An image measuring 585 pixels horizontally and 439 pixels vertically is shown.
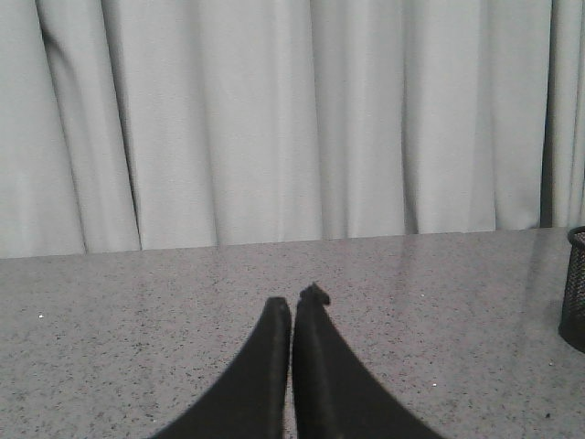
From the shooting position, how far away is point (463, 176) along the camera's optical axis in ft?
2.220

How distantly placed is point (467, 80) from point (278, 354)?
2.094 ft

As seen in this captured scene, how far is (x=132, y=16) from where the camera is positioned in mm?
557

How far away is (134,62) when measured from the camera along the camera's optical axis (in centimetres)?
57.1

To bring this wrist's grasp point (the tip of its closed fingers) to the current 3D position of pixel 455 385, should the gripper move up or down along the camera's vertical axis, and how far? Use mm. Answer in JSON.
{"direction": "down", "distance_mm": 112}

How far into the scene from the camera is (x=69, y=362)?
39.0 cm

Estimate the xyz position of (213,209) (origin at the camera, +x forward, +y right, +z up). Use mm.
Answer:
(650, -115, -12)

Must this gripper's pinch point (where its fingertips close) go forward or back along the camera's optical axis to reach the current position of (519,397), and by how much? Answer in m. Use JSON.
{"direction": "forward", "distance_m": 0.229}

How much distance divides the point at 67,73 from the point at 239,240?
31.8 cm

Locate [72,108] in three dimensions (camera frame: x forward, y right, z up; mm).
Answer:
(586, -284, 120)

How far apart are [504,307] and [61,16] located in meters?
0.610

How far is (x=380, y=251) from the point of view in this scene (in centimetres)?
63.2

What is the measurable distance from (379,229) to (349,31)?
28.8cm

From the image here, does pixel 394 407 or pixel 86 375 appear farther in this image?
pixel 86 375

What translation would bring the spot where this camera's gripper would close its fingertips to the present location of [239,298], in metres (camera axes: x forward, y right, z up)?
(0.384, -0.060, -0.075)

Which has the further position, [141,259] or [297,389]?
[141,259]

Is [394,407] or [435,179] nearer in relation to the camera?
[394,407]

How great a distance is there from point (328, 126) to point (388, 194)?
136mm

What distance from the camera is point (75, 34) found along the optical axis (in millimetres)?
554

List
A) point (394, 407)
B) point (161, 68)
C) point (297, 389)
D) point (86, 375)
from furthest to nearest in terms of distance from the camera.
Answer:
point (161, 68), point (86, 375), point (297, 389), point (394, 407)

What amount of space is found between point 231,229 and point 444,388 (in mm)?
391

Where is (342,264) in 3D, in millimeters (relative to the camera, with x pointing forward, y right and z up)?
(588, 64, -83)

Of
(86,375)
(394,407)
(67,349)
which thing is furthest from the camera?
(67,349)

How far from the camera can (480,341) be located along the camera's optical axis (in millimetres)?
418

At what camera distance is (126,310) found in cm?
47.7

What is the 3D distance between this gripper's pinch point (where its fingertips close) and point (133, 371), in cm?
31.1

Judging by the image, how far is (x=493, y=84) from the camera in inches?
26.98
